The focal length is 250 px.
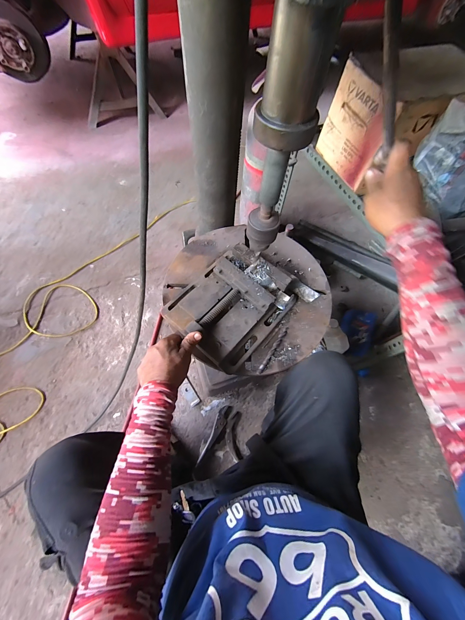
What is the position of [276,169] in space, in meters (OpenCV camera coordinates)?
(0.055, -0.178, 0.313)

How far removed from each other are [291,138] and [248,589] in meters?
0.44

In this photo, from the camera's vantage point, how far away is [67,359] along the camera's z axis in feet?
2.97

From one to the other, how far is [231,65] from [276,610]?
65.5 centimetres

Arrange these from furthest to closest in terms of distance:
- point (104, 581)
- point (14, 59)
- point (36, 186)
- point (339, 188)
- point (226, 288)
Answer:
point (36, 186) → point (14, 59) → point (339, 188) → point (226, 288) → point (104, 581)

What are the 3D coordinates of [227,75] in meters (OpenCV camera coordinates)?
(-0.007, -0.369, 0.389)

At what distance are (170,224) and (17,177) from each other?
90.9cm

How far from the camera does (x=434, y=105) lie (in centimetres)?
47.4

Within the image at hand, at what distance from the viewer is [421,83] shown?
1.687 ft

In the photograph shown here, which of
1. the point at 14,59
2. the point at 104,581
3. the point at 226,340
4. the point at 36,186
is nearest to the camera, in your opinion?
the point at 104,581

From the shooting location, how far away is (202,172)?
54.3 centimetres

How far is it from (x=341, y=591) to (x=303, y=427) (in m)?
0.24

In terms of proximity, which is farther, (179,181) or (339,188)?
(179,181)

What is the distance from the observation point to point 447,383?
278 millimetres

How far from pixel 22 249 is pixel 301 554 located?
141.4 centimetres

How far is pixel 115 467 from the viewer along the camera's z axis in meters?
0.32

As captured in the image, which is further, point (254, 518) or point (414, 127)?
point (414, 127)

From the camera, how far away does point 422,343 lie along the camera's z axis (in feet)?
0.98

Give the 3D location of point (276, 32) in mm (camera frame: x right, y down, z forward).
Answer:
(37, -233, 208)

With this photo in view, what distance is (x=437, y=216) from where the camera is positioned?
48.8cm

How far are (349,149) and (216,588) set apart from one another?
76.2cm

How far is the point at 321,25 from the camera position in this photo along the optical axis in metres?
0.19

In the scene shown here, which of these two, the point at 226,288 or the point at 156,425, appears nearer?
the point at 156,425
